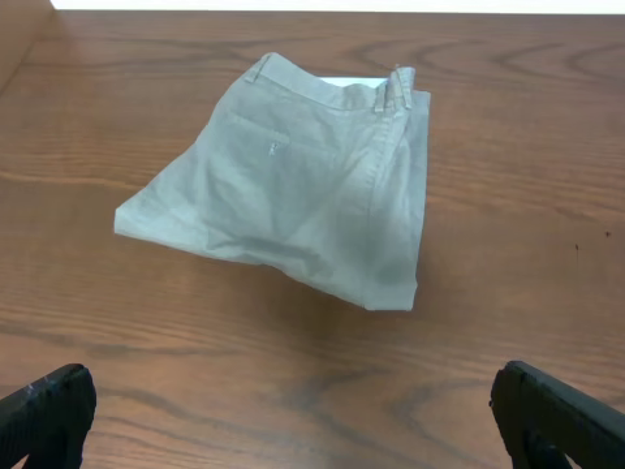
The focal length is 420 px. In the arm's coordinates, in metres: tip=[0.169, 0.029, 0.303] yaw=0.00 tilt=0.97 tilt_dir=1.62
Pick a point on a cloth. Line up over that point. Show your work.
Cloth: at (289, 194)
Spot straight below the gripper: (317, 447)
Error right in the image ≈ -0.026 m
Error up in the image ≈ 0.242 m
Image right, in the arm's axes = (cos(yaw), sin(yaw)) = (cos(0.00), sin(0.00)) = (1.000, 0.000)
Image up, in the arm's axes = (-sin(yaw), cos(yaw)) = (0.000, 1.000)
Move = error right × image right + error up × image up = -0.026 × (1.000, 0.000) + 0.242 × (0.000, 1.000) = (-0.026, 0.242) m
New position = tip + move = (0.169, 0.029) + (-0.026, 0.242) = (0.143, 0.271) m
Distance to move = √((-0.026)² + 0.242²) = 0.243 m
Lined up already (within 0.02 m)? 0.243 ≥ 0.02, so no
